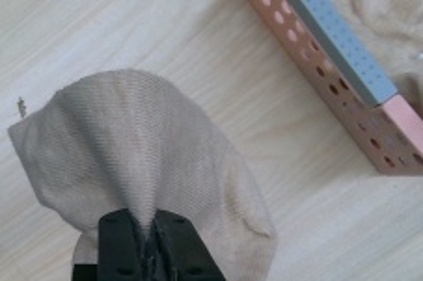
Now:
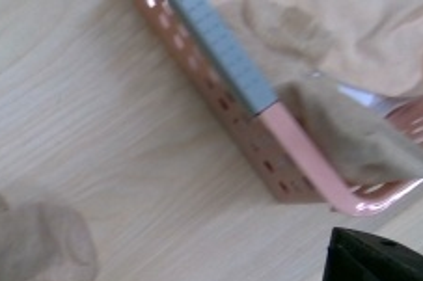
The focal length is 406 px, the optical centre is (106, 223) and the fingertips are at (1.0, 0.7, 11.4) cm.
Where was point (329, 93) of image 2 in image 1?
out of view
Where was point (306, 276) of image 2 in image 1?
[406, 239]
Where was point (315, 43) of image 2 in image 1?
out of view
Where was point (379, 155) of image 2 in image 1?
out of view
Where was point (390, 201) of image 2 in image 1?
out of view
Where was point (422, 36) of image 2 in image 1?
out of view
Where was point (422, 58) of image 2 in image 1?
out of view
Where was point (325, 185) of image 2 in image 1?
out of view
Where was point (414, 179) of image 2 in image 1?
out of view
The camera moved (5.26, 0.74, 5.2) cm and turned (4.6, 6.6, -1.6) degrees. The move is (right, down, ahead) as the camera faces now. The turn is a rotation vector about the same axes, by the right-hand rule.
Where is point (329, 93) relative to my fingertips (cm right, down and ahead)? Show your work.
Same point in image 1: out of view, so can't triangulate
Estimated depth ≈ 17.7 cm
Right of the camera = (x − centre x) × depth ÷ focal length = (329 − 106) × 17.7 ÷ 406 = 9.7 cm
Down from the camera = (y − centre y) × depth ÷ focal length = (93 − 223) × 17.7 ÷ 406 = -5.7 cm
From the fingertips = (right, down, depth) − fingertips = (9.7, -5.7, 17.7) − (1.0, 0.7, 11.4) = (8.7, -6.4, 6.3) cm
Would closing now pinch that exact spot? no
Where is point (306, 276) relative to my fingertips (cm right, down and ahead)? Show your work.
Same point in image 1: (406, 239)
Lens distortion: small, but the shift is too small to rely on once the turn is undone
Estimated depth ≈ 25.9 cm
Right of the camera = (x − centre x) × depth ÷ focal length = (306 − 106) × 25.9 ÷ 406 = 12.8 cm
Down from the camera = (y − centre y) × depth ÷ focal length = (276 − 223) × 25.9 ÷ 406 = 3.4 cm
From the fingertips = (right, down, depth) − fingertips = (12.8, 3.4, 25.9) − (1.0, 0.7, 11.4) = (11.8, 2.7, 14.5) cm
Would closing now pinch that exact spot? no
